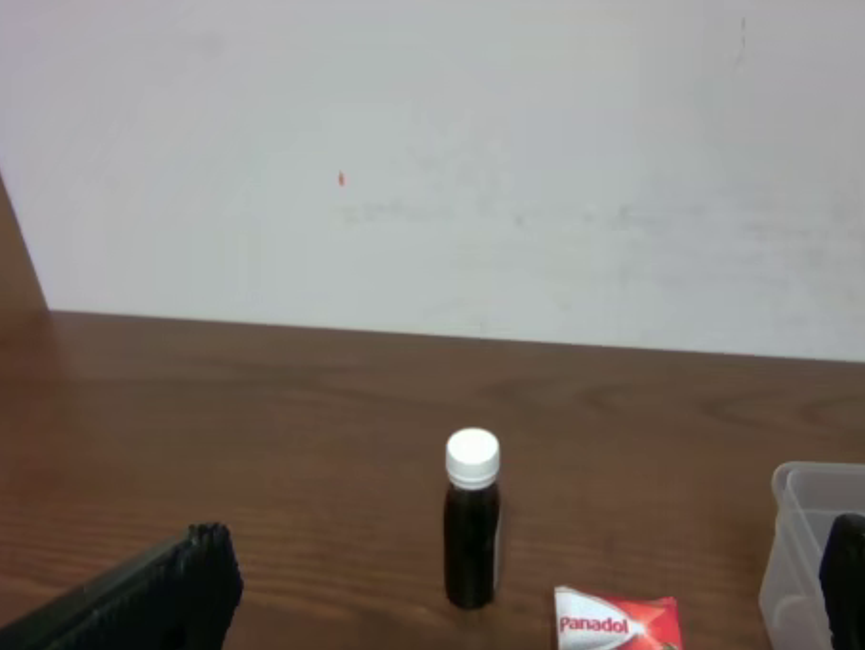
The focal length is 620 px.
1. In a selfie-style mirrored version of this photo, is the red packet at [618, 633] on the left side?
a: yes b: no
a
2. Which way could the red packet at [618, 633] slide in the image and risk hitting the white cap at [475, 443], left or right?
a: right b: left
b
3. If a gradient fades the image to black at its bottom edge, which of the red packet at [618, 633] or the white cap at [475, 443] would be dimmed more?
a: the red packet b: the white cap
a
